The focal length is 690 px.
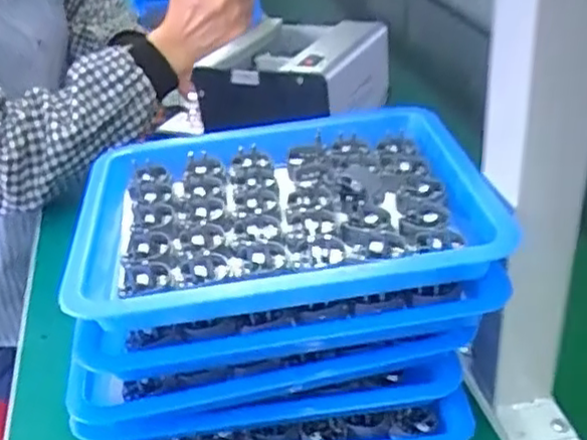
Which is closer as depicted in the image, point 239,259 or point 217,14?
point 239,259

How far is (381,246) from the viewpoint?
35.4cm

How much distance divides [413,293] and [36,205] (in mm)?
436

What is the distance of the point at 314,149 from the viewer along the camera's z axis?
1.466 ft

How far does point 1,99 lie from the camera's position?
651mm

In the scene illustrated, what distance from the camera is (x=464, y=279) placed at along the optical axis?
13.35 inches

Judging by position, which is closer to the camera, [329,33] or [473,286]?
[473,286]

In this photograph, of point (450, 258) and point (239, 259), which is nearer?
point (450, 258)

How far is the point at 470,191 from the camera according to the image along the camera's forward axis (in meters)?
0.372

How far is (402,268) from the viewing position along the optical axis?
12.42 inches

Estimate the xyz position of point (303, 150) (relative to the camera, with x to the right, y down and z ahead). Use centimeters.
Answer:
(0.6, -4.5, 45.1)

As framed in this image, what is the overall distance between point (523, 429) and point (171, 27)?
0.515m

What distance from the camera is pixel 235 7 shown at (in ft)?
2.496

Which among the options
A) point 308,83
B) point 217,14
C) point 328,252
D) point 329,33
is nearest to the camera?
point 328,252

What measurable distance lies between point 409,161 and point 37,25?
0.614m

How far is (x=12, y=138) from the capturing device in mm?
636

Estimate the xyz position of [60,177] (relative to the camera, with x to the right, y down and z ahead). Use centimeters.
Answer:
(-22.1, -4.0, 65.7)

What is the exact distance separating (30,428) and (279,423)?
47.1 cm

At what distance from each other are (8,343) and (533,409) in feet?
2.104

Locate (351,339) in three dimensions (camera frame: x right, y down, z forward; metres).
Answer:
(0.029, 0.061, 0.355)

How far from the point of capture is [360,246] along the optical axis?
357 millimetres

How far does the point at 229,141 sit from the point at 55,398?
0.457 meters

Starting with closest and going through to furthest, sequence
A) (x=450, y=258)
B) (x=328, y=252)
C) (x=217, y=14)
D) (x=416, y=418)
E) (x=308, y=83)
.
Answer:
(x=450, y=258)
(x=328, y=252)
(x=416, y=418)
(x=308, y=83)
(x=217, y=14)
